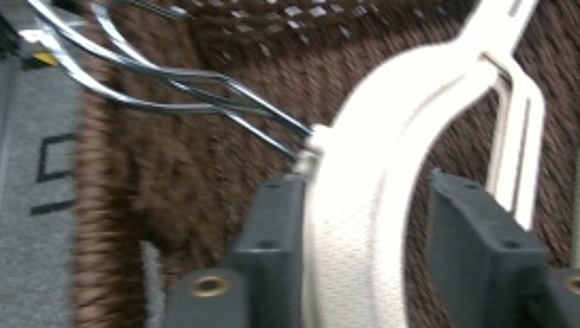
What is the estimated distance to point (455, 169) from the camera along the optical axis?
21.0 cm

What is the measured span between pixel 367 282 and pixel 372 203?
0.77 inches

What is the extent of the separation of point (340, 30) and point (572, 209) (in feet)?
0.487

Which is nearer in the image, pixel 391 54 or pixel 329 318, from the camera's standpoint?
pixel 329 318

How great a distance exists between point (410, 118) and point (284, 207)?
59 mm

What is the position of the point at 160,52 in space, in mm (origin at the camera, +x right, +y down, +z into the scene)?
(-44, -38, 165)

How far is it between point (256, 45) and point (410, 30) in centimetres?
8.4

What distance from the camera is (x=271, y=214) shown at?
0.091 m

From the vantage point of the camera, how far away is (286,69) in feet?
0.809

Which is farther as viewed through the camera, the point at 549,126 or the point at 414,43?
the point at 414,43

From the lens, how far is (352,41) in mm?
252

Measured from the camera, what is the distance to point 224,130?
9.06 inches

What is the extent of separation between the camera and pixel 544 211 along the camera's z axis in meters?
0.192

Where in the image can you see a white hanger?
(359,275)

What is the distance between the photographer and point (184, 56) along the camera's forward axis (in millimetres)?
202

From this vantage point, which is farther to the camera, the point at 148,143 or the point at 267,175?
the point at 267,175

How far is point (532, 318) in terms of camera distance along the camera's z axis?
6.9 cm

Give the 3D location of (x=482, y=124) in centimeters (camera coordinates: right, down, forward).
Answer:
(9.3, -1.9, 21.7)
